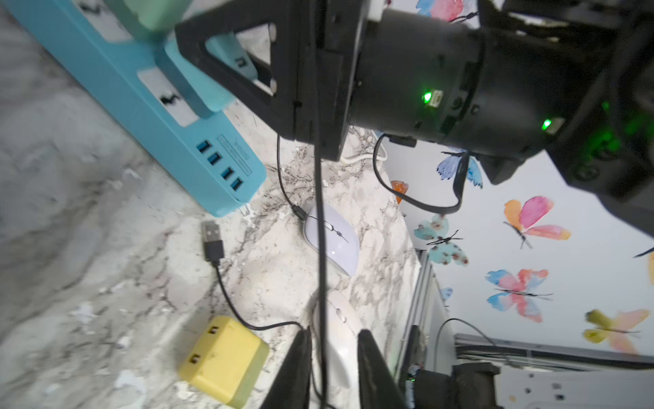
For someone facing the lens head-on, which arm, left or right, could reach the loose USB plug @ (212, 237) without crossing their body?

right

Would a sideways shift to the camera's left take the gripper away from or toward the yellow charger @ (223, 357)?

toward

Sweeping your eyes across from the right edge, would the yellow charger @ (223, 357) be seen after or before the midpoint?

after

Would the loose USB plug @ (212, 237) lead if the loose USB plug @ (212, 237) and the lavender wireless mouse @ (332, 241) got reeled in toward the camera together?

yes

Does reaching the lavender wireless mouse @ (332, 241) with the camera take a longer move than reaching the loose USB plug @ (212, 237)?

yes

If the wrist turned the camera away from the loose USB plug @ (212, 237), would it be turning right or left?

right

